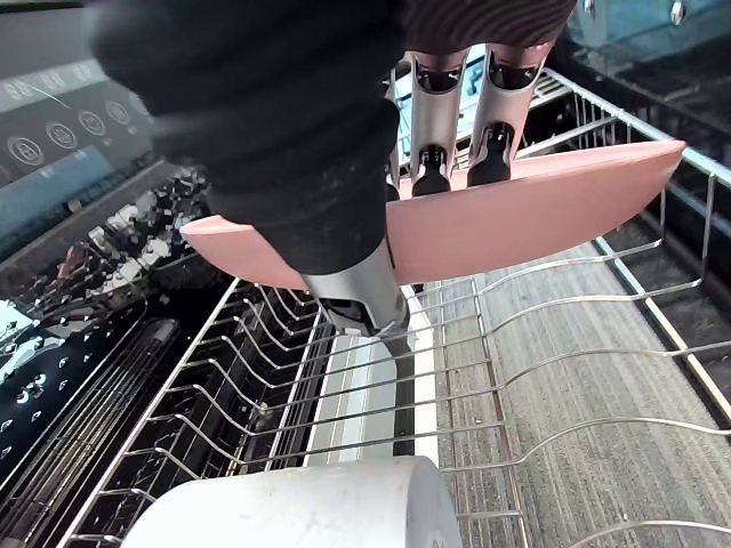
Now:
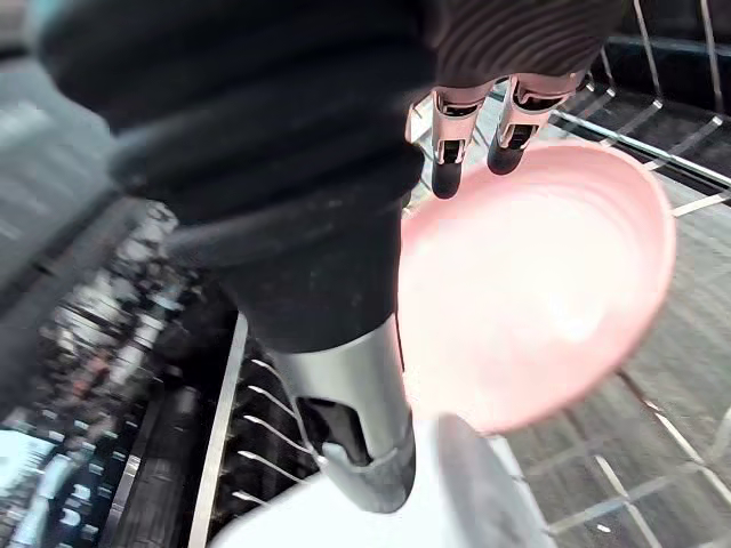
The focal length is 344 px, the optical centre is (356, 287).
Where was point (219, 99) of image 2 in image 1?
on the gripper
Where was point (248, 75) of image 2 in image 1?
on the gripper
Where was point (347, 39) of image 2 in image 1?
on the gripper
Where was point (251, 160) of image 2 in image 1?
on the gripper
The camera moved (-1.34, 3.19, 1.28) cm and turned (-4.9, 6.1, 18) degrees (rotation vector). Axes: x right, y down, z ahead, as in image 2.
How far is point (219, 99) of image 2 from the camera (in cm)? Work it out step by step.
Match in image 1: it moves with the camera, so can't triangulate
Estimated depth ≈ 4.1 cm
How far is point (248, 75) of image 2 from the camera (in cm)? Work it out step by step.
Match in image 1: it moves with the camera, so can't triangulate
Estimated depth ≈ 4.1 cm
